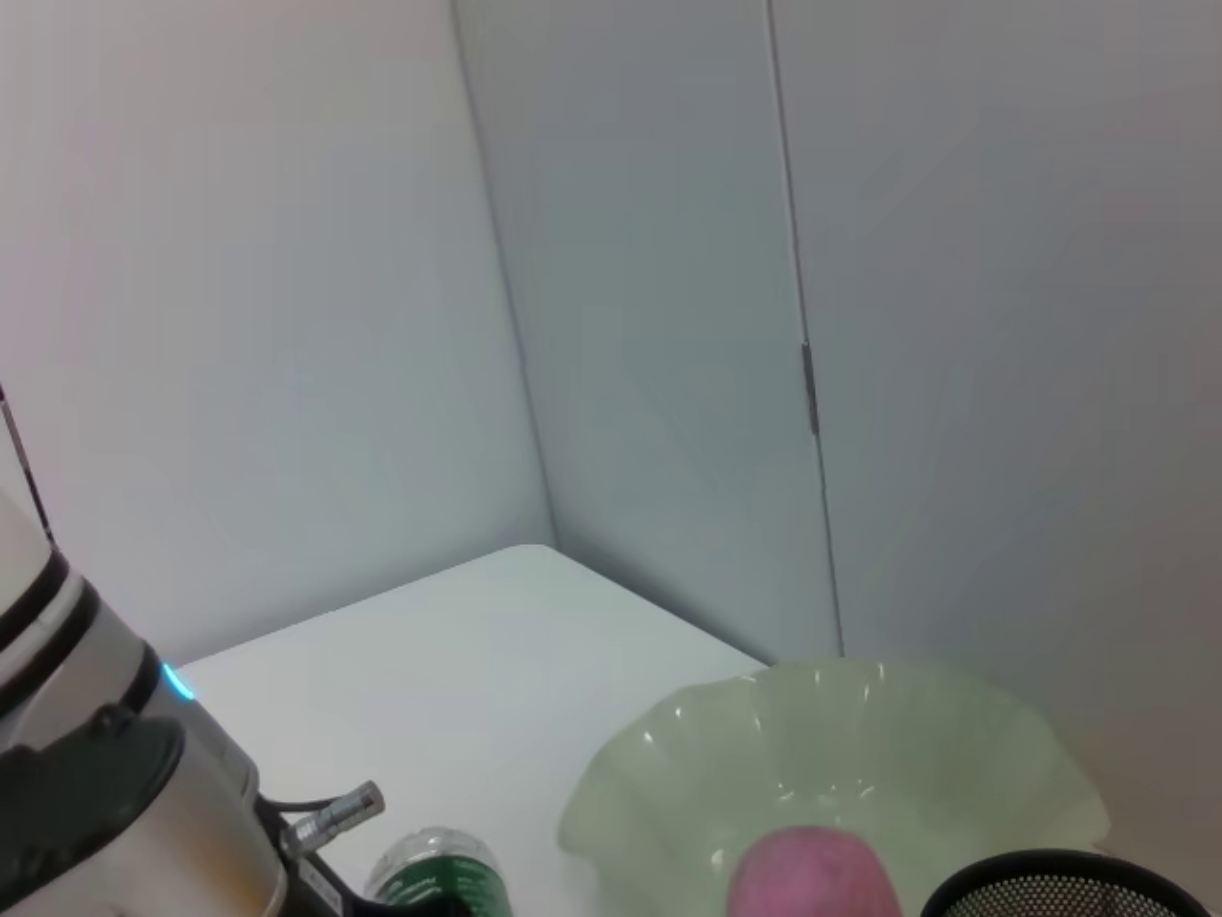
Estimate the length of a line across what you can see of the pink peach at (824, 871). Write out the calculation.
Actual size ~ 5.7 cm
Edges: (736, 871), (886, 871)
Size in pixels = 886 - 736 = 150 px
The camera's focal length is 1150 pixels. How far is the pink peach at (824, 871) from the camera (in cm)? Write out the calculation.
Distance from the camera = focal length * actual size / size in pixels = 1150 * 5.7 / 150 = 43.7 cm
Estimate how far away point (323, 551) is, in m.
0.890
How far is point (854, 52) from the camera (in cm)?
48.4
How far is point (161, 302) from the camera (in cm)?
79.5
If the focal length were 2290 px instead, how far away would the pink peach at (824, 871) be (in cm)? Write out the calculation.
Distance from the camera = focal length * actual size / size in pixels = 2290 * 5.7 / 150 = 87.0 cm
